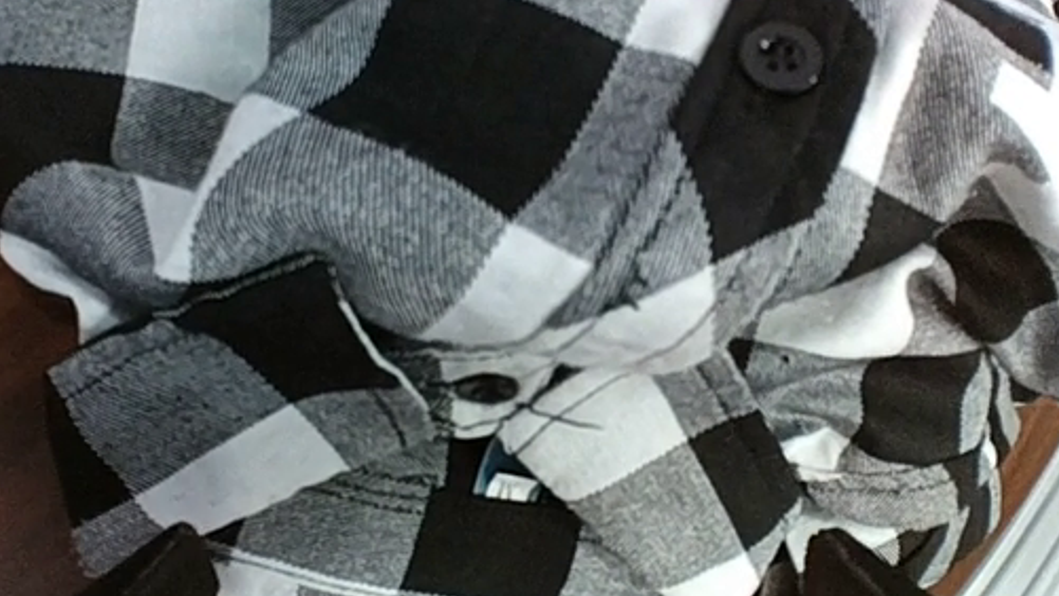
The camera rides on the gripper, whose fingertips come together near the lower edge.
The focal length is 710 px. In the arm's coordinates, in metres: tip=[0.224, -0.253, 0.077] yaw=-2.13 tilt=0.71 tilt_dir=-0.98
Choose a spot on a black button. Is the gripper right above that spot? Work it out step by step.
Black button: pixel (781, 51)
Going straight down, the gripper lands at: (413, 498)
Error right in the picture ≈ 0.035 m
Error up in the picture ≈ 0.076 m
Picture right, in the arm's axes = (cos(yaw), sin(yaw)) = (cos(-2.13), sin(-2.13)) = (-0.531, -0.848)
Picture up, in the arm's axes = (-sin(yaw), cos(yaw)) = (0.848, -0.531)
Move = error right × picture right + error up × picture up = 0.035 × (-0.531, -0.848) + 0.076 × (0.848, -0.531) = (0.046, -0.070) m
Target = tip + move = (0.224, -0.253) + (0.046, -0.070) = (0.270, -0.323) m
Length of the move = √(0.046² + (-0.070)²) = 0.084 m
Lined up (within 0.02 m)? 0.084 ≥ 0.02, so no
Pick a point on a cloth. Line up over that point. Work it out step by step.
Cloth: pixel (696, 176)
Going straight down, the gripper lands at: (413, 498)
Error right in the picture ≈ 0.021 m
Error up in the picture ≈ 0.057 m
Picture right, in the arm's axes = (cos(yaw), sin(yaw)) = (cos(-2.13), sin(-2.13)) = (-0.531, -0.848)
Picture up, in the arm's axes = (-sin(yaw), cos(yaw)) = (0.848, -0.531)
Move = error right × picture right + error up × picture up = 0.021 × (-0.531, -0.848) + 0.057 × (0.848, -0.531) = (0.037, -0.048) m
Target = tip + move = (0.224, -0.253) + (0.037, -0.048) = (0.261, -0.301) m
Length of the move = √(0.037² + (-0.048)²) = 0.061 m
Already lined up (within 0.02 m)? 0.061 ≥ 0.02, so no
